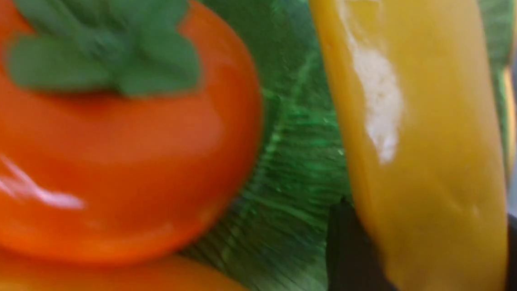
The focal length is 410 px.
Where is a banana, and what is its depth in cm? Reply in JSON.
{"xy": [420, 99], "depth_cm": 8.3}
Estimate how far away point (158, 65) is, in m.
0.083
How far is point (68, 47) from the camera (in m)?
0.081
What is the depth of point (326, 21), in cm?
8.3
